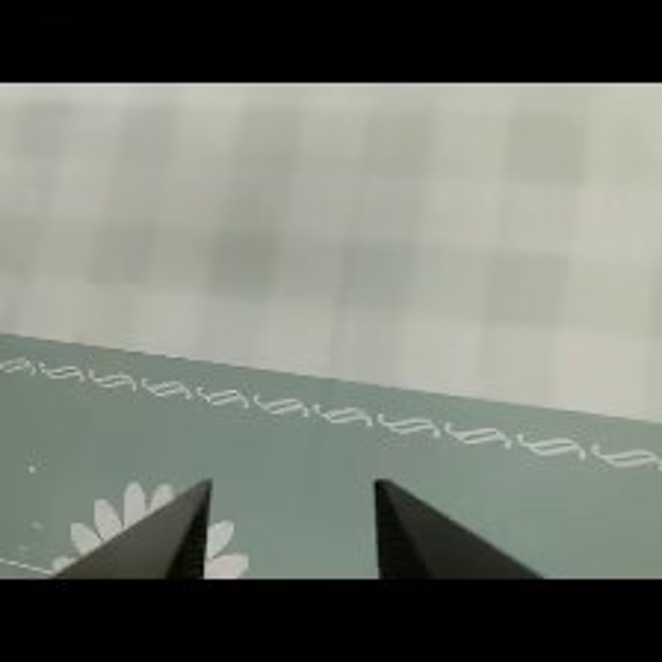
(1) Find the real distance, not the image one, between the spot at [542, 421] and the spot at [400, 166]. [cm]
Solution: 15.9
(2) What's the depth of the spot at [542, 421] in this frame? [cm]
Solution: 33.2
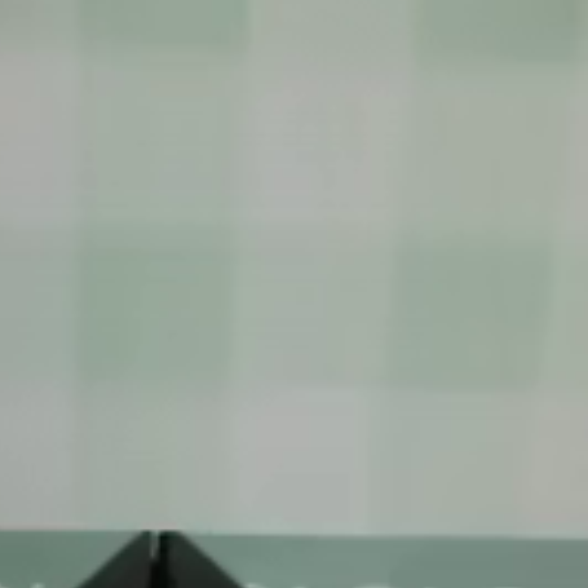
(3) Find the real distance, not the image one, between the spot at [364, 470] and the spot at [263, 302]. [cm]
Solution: 5.5
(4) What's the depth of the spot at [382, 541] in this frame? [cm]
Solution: 28.2
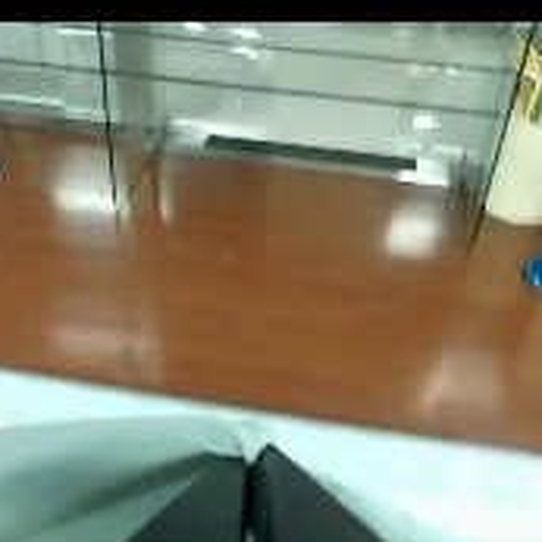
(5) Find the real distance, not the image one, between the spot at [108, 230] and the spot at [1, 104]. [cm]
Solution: 33.8
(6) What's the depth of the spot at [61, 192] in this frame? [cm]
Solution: 108.0
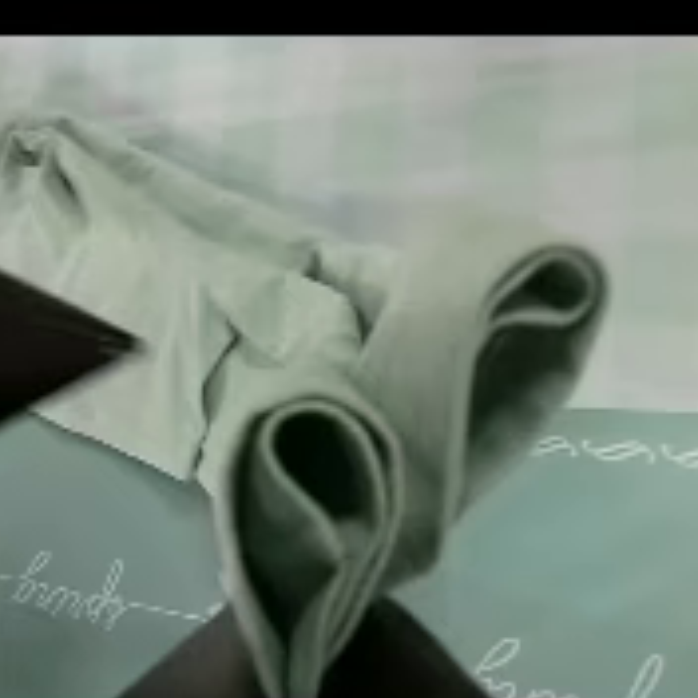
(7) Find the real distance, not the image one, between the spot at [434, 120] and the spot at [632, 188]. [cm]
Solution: 11.0
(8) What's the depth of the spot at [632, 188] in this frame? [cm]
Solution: 43.5
